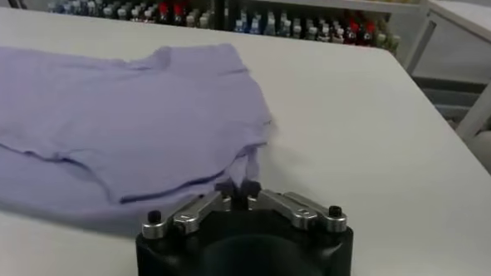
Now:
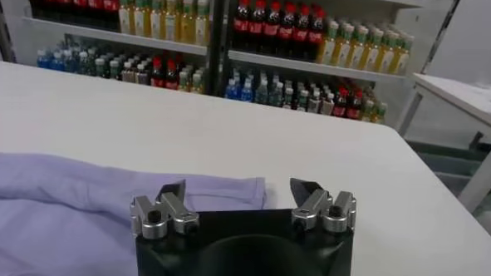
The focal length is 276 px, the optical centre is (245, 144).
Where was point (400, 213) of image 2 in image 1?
[378, 117]
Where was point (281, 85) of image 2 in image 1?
[289, 23]
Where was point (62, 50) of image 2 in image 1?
[70, 1]
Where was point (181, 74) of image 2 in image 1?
[188, 18]
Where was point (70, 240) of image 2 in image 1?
[104, 136]
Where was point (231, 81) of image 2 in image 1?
[238, 23]
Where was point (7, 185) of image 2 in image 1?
[50, 102]
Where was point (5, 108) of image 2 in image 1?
[34, 48]
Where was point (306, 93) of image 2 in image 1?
[315, 30]
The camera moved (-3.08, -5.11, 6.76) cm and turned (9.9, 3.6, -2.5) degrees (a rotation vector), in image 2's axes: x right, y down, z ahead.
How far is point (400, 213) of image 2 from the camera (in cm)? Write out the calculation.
In image 1: (378, 117)
Lens distortion: small
With the camera's turn undone = (378, 117) rotated by (-9.9, -3.6, 2.5) degrees = (357, 170)
Shift in x = 357 - 400 = -43 px
Pixels from centre = 357 - 245 = 112 px
Depth = (focal length * move right - pixels from centre * move ahead) / shift = (276 * (-3.08) - 112 * 6.76) / (-43) = (-850.08 - 757.12) / (-43) = -1607.2 / (-43) = 37.4 cm
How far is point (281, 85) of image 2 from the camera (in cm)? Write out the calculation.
In image 1: (289, 23)
Lens distortion: small
With the camera's turn undone = (289, 23) rotated by (-9.9, -3.6, 2.5) degrees = (273, 79)
Shift in x = 273 - 281 = -8 px, too small to triangulate
Depth by eye ~ 141.7 cm
